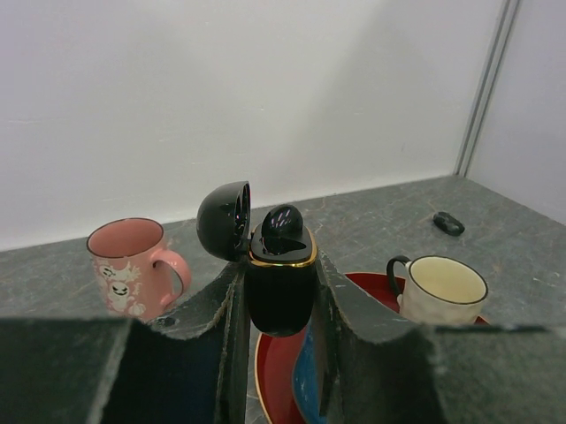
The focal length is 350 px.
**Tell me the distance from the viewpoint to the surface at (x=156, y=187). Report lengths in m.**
0.660 m.

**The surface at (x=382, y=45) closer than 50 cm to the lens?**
No.

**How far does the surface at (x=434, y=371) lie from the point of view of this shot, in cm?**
3.3 cm.

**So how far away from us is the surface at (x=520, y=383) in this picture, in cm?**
3.0 cm.

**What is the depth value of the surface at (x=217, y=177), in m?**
0.701 m.

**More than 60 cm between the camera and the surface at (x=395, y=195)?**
Yes.

